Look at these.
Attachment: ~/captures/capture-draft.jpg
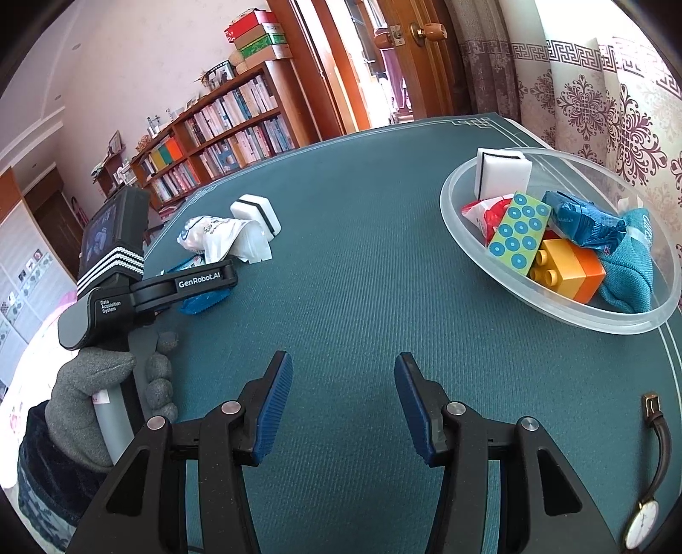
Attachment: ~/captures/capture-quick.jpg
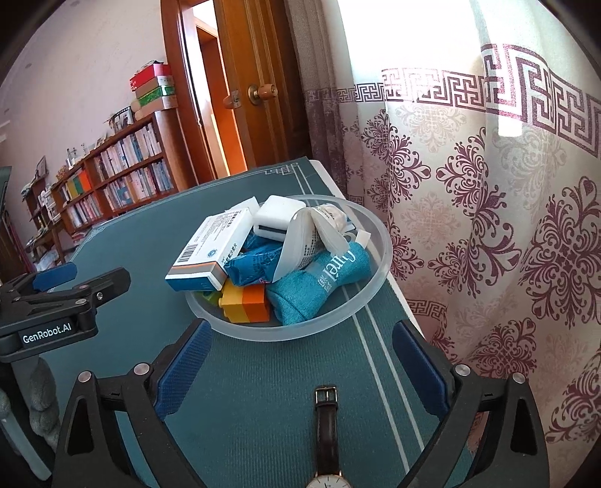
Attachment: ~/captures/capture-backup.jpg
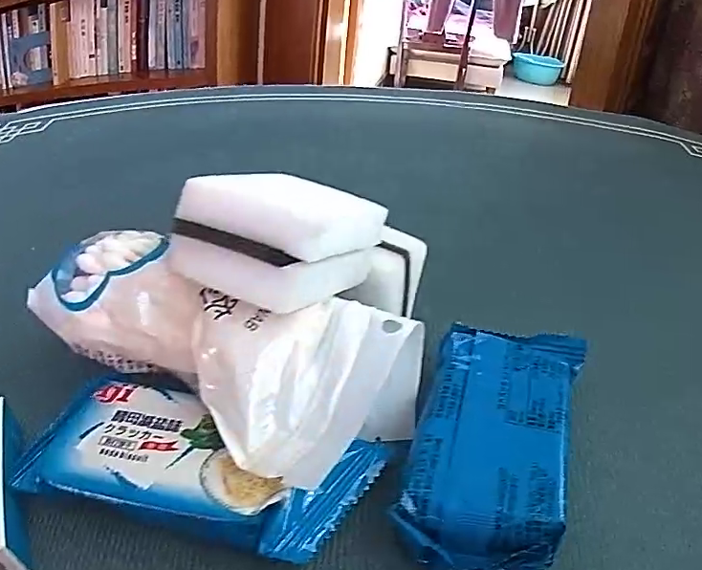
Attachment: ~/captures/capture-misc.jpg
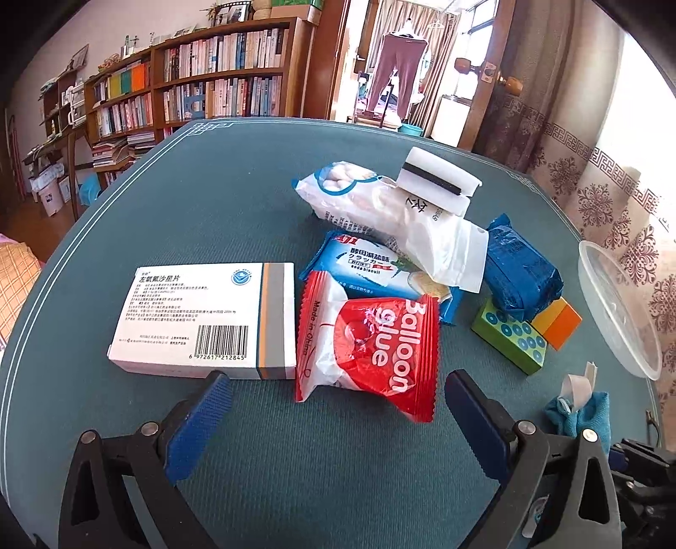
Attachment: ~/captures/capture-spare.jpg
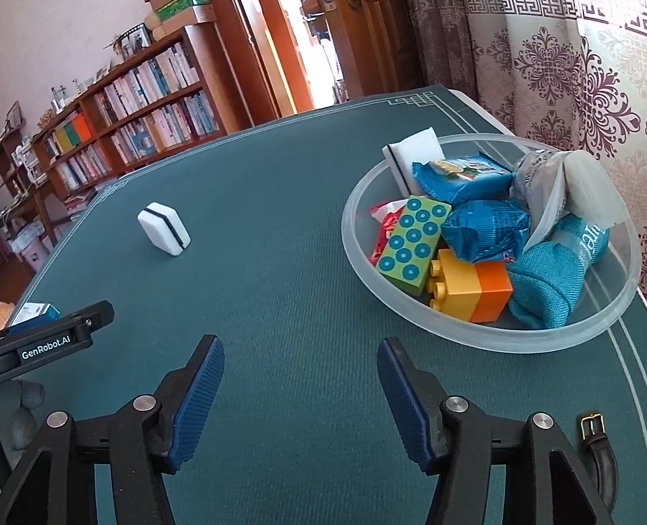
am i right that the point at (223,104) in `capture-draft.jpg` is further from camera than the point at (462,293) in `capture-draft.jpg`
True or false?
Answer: true
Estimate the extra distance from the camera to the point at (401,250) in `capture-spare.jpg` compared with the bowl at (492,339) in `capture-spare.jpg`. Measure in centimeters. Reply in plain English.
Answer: The camera's distance to the point at (401,250) in `capture-spare.jpg` is greater than its distance to the bowl at (492,339) in `capture-spare.jpg` by 5.5 centimetres.
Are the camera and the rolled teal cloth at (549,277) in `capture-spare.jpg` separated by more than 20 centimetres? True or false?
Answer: false
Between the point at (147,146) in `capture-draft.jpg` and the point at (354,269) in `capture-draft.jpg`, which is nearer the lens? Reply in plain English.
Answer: Of the two, the point at (354,269) in `capture-draft.jpg` and the point at (147,146) in `capture-draft.jpg`, the one nearest the camera is the point at (354,269) in `capture-draft.jpg`.
